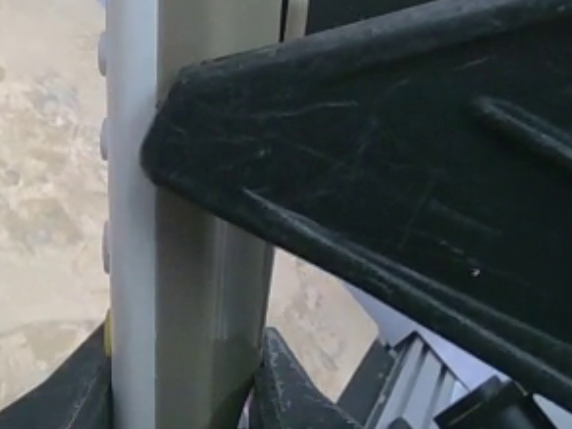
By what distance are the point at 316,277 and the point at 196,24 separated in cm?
69.7

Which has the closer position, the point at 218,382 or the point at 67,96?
the point at 218,382

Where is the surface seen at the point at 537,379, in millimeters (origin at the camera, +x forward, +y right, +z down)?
(89, 29, 19)

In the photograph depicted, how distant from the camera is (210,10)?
8.4 cm

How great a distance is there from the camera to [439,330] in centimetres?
8.9

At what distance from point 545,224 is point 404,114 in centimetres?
2.1

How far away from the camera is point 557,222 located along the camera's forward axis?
3.48 inches

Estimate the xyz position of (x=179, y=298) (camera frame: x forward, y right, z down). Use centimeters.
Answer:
(9.7, -1.4, 1.1)

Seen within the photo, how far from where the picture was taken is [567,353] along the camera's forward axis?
0.09m

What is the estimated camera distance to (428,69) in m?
0.08

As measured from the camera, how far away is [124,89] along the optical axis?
8.7cm

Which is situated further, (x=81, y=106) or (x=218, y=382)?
(x=81, y=106)

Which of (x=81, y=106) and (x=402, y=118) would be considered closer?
(x=402, y=118)

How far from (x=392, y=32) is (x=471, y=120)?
0.01 m

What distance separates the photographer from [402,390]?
73.5 centimetres

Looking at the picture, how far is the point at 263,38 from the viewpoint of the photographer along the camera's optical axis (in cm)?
9.7

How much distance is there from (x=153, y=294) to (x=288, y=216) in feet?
0.07
